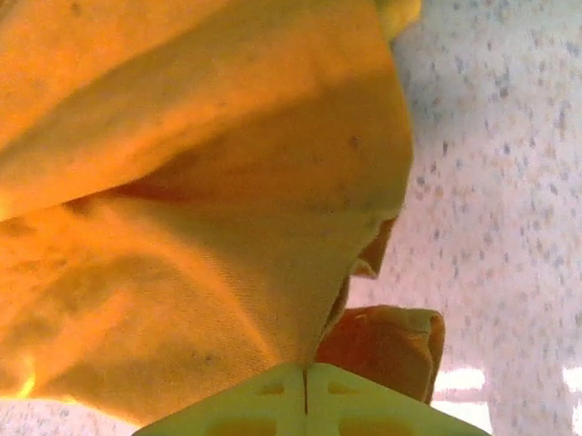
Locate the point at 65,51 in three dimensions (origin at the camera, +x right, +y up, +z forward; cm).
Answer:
(-9.2, 6.8, 19.2)

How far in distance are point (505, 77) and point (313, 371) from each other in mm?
134

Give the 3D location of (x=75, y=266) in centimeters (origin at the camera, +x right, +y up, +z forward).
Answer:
(-9.7, -2.2, 21.5)

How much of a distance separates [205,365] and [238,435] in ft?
0.324

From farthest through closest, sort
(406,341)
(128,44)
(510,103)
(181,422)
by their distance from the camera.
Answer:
1. (128,44)
2. (510,103)
3. (406,341)
4. (181,422)

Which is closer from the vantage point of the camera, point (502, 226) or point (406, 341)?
point (406, 341)

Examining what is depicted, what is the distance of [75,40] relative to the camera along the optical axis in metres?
0.191

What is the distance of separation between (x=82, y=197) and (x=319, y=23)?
0.393 ft

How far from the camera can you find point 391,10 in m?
0.167

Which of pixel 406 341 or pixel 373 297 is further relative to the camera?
pixel 373 297

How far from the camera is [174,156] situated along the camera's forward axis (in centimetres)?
18.7

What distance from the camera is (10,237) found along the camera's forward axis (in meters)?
0.216

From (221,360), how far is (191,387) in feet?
0.073

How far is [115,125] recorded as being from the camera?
184 mm

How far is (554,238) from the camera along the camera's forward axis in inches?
6.83

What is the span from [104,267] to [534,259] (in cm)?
17.5

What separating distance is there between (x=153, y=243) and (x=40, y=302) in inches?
3.36

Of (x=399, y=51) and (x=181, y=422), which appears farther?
(x=399, y=51)

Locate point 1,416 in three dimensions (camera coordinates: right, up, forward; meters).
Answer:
(-0.172, -0.118, 0.283)

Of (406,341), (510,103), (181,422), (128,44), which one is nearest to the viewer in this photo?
(181,422)

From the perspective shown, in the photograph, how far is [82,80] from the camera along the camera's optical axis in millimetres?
195

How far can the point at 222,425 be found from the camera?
71 mm

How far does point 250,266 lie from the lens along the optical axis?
0.462ft
